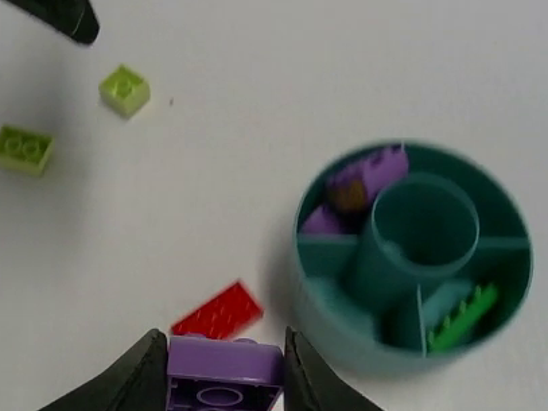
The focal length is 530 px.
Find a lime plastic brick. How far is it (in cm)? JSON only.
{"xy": [124, 89], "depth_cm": 46.0}
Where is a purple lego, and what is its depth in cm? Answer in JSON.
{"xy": [354, 186], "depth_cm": 32.2}
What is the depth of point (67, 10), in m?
0.213
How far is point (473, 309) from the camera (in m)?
0.349
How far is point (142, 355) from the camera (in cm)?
12.1
